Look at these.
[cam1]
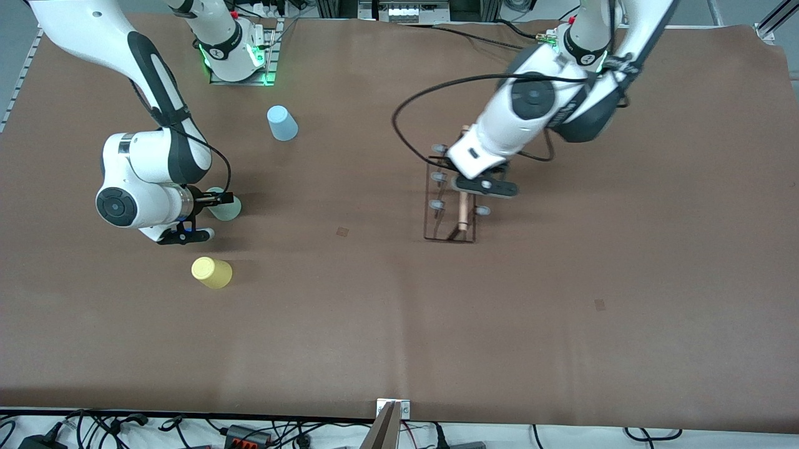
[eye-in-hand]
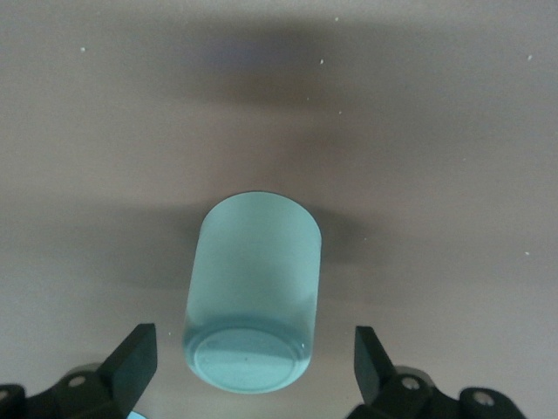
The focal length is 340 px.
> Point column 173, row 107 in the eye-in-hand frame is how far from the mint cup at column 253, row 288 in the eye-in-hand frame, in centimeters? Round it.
10
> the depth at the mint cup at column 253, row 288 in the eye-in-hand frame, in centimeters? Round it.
14
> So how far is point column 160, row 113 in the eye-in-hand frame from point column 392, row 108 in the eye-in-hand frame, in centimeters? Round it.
12
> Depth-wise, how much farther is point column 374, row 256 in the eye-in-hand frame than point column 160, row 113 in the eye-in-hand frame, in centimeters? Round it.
4
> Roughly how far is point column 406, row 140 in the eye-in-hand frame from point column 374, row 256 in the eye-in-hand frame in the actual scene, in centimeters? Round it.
8
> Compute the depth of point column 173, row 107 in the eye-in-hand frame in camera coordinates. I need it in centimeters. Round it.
17
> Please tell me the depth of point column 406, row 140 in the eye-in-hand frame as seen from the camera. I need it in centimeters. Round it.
17
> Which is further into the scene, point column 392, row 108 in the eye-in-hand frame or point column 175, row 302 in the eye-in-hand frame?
point column 175, row 302 in the eye-in-hand frame
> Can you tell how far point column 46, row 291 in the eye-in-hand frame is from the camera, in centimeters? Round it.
24
